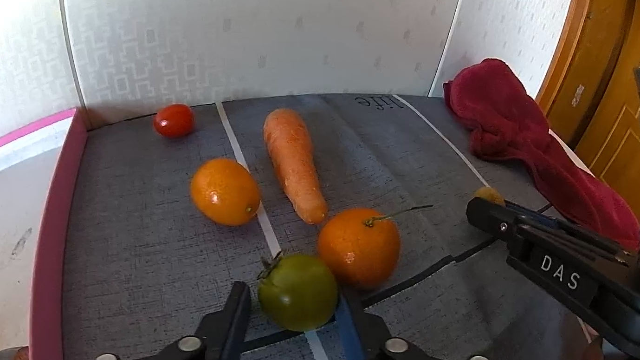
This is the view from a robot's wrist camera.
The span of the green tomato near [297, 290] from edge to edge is 31 mm.
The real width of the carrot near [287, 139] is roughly 23 mm.
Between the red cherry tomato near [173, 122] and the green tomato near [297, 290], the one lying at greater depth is the red cherry tomato.
